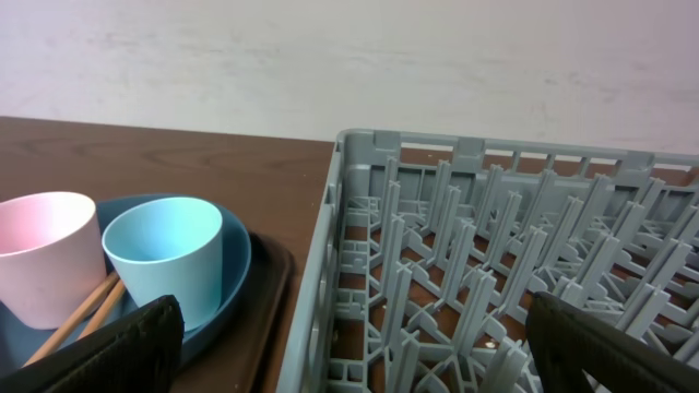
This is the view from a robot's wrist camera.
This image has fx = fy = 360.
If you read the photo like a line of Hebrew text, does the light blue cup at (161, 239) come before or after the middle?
After
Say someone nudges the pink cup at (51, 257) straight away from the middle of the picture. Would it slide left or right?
Left
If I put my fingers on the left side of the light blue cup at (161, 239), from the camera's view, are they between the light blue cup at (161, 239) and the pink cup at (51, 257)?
Yes
